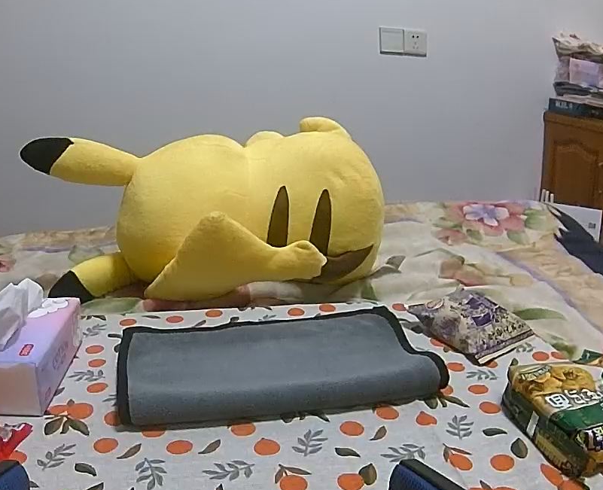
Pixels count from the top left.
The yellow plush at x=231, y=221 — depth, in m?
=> roughly 0.67 metres
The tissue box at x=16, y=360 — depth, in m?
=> roughly 0.43 metres
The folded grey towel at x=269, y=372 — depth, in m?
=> roughly 0.51 metres
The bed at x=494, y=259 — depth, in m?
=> roughly 0.98 metres
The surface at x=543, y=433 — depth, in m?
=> roughly 0.42 metres
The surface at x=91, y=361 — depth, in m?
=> roughly 0.54 metres
